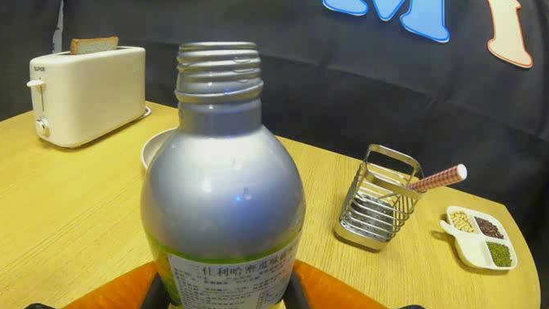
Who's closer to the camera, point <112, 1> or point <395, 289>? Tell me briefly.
Between point <395, 289> and point <112, 1>, the nearer to the camera turns out to be point <395, 289>.
